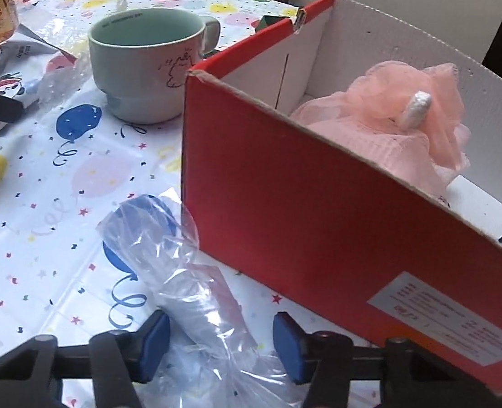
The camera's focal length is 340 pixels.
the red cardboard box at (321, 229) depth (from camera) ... 12cm
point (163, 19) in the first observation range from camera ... 24cm
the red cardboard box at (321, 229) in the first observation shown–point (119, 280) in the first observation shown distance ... 11cm
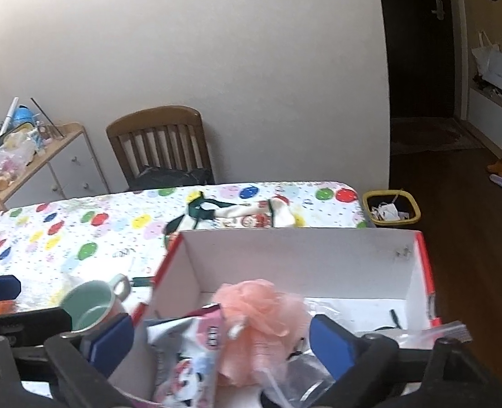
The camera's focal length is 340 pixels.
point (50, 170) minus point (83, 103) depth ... -16cm
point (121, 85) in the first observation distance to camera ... 20cm
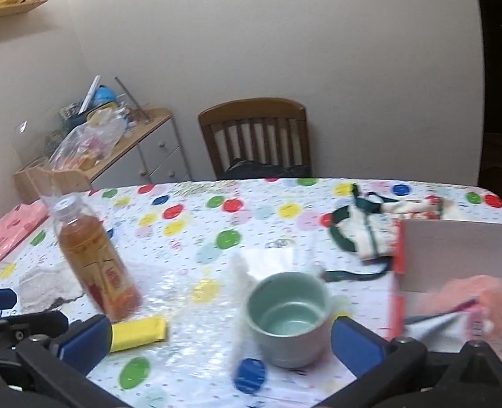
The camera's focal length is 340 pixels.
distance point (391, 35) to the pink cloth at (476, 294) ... 104cm
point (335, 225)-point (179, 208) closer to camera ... point (335, 225)
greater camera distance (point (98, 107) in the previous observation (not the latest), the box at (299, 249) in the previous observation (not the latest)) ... point (98, 107) in the previous observation (not the latest)
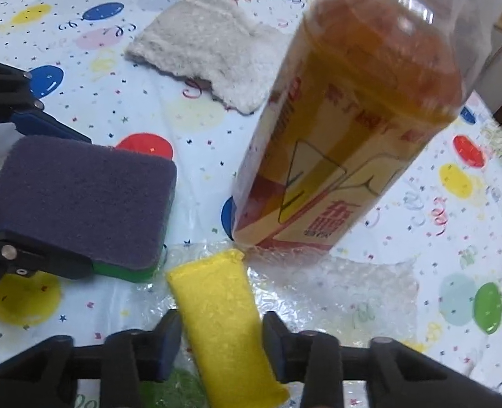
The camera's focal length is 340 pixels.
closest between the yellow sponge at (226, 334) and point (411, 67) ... point (411, 67)
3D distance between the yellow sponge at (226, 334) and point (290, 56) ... 12cm
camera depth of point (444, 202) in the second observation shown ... 164cm
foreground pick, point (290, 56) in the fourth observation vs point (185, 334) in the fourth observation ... point (290, 56) in the fourth observation
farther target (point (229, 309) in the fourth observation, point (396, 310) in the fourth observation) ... point (396, 310) in the fourth observation
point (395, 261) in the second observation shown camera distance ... 34cm
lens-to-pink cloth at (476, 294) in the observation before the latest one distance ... 24cm
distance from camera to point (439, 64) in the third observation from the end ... 232cm
